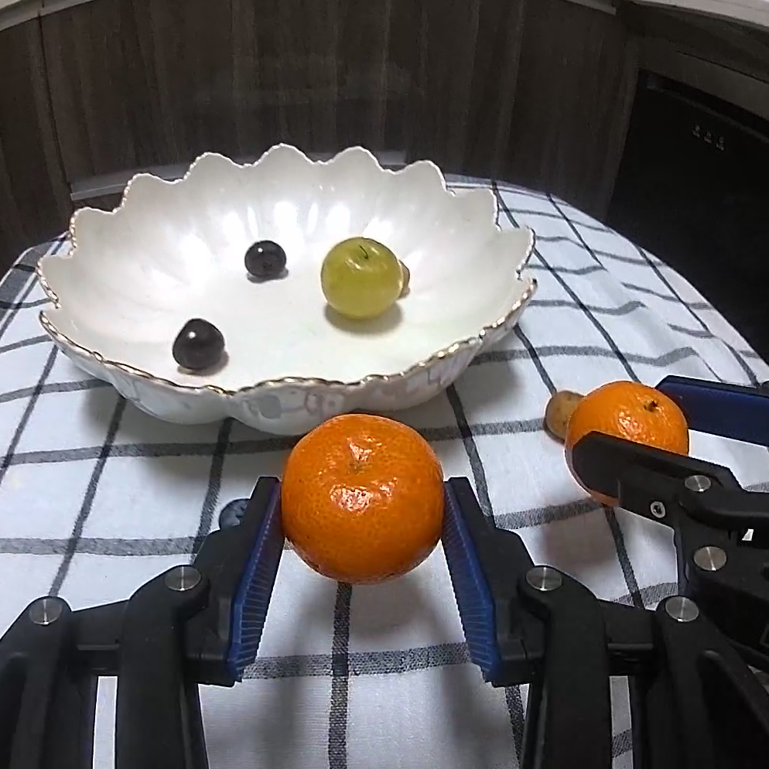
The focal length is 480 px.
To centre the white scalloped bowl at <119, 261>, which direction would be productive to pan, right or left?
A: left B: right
A
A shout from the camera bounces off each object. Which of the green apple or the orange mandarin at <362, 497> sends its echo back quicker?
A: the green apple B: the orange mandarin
B
